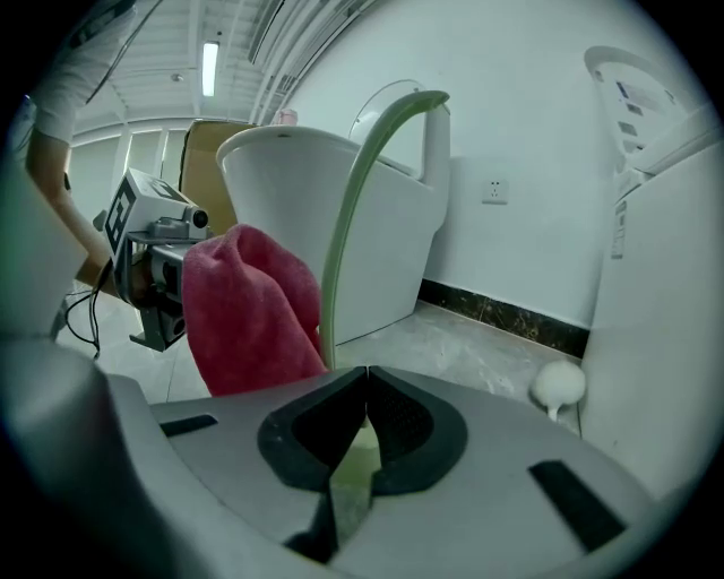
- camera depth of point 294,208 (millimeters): 234
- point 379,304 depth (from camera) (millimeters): 440
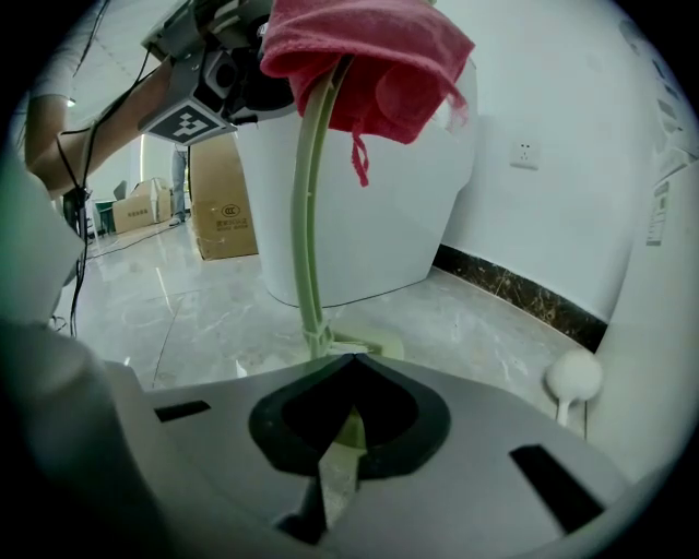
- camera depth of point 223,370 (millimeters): 170
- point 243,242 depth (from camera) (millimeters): 489
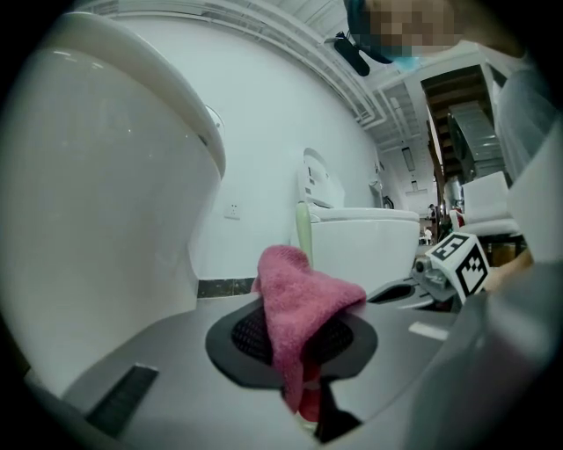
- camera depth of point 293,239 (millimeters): 754
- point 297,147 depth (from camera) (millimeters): 955
